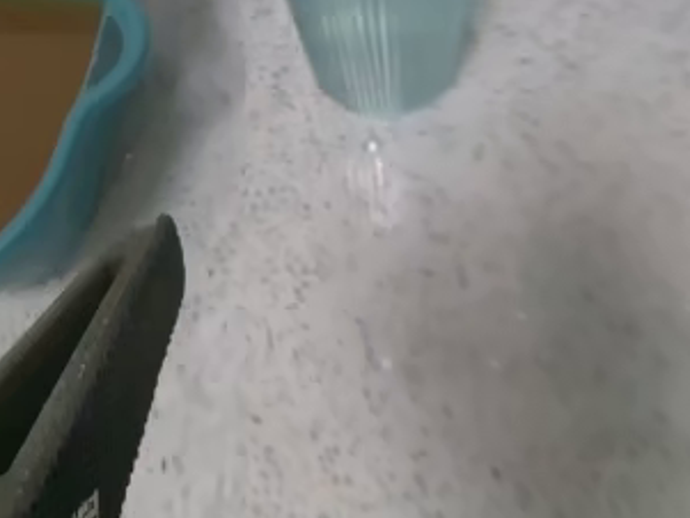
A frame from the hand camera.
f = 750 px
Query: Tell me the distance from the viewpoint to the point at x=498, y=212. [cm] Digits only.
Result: 31.9
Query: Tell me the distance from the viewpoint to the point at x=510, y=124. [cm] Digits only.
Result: 33.4
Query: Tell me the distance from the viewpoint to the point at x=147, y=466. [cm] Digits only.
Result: 29.5
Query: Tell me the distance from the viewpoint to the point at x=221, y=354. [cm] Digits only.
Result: 30.8
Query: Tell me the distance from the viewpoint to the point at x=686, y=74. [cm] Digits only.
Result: 33.5
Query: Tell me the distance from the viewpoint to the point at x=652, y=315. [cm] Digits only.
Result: 29.5
